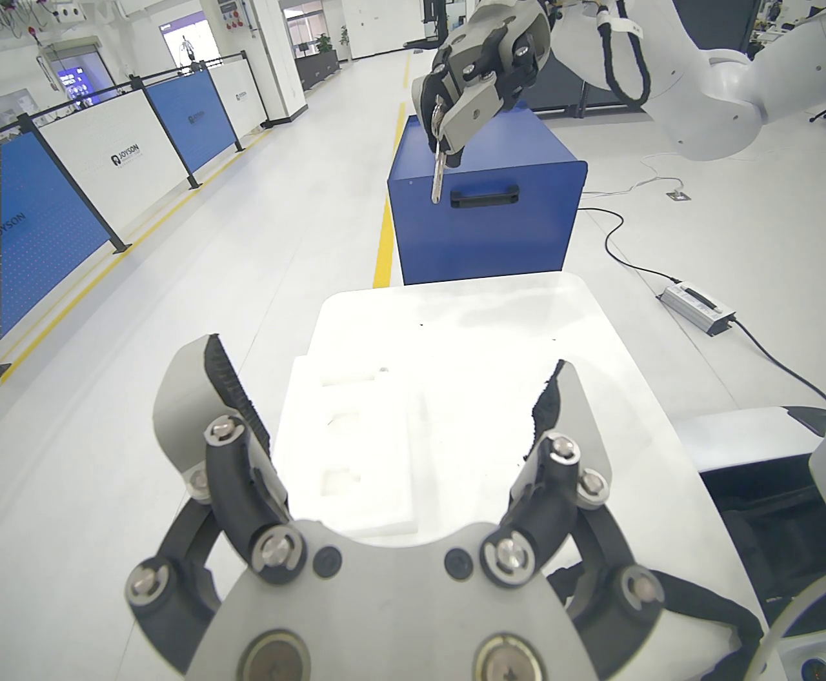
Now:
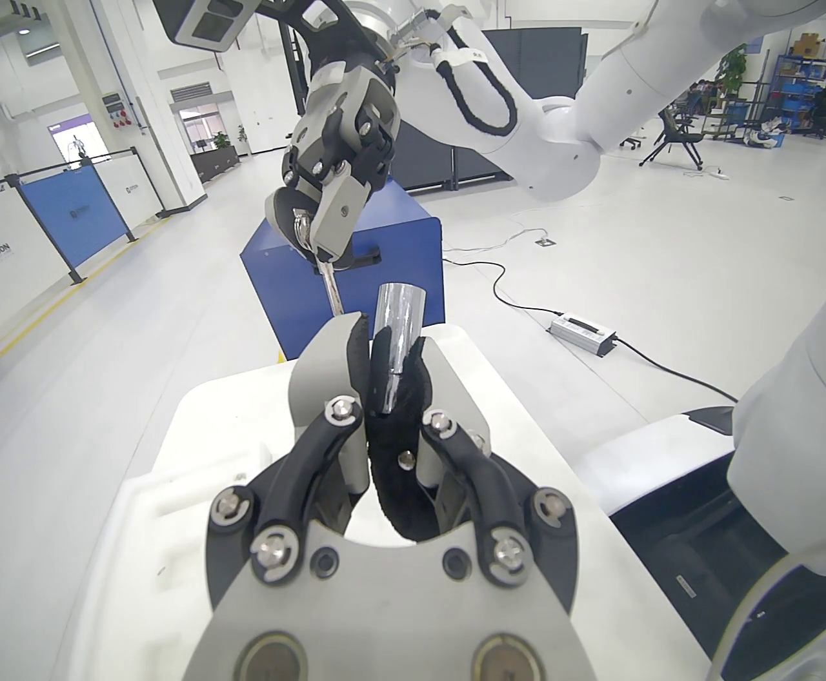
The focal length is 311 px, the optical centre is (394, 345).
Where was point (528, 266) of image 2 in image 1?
[651, 221]
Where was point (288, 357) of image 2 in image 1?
[406, 281]
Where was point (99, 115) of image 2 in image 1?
[213, 16]
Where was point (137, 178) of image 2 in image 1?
[245, 85]
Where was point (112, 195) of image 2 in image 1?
[224, 102]
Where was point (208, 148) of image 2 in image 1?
[310, 52]
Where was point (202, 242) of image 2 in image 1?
[303, 156]
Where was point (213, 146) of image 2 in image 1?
[314, 49]
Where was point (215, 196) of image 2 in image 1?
[314, 107]
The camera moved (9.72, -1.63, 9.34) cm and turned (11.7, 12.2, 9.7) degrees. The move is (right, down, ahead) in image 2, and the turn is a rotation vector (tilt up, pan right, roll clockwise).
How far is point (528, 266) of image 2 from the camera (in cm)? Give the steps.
Match in image 1: (651, 221)
Lens distortion: too large to triangulate
Estimated depth ≈ 218.1 cm
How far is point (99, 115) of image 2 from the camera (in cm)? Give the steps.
Match in image 1: (213, 16)
Lens distortion: too large to triangulate
Estimated depth ≈ 422.8 cm
